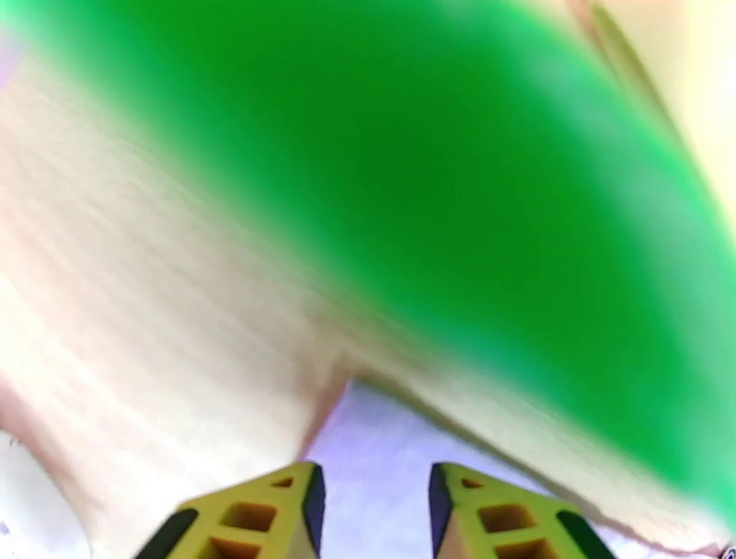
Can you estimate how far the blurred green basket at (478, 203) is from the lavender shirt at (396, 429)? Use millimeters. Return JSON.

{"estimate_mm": 72}

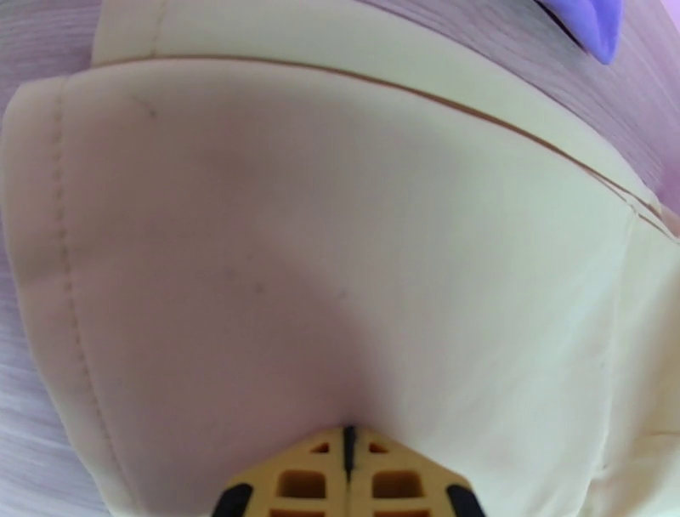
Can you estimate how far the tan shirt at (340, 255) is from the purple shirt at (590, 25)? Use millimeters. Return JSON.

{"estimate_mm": 136}

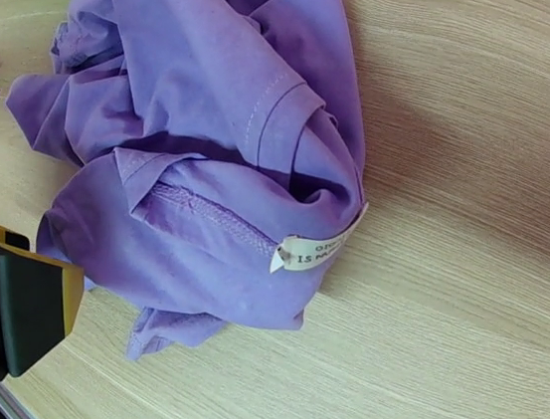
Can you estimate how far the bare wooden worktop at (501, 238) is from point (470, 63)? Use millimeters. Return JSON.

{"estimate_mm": 94}

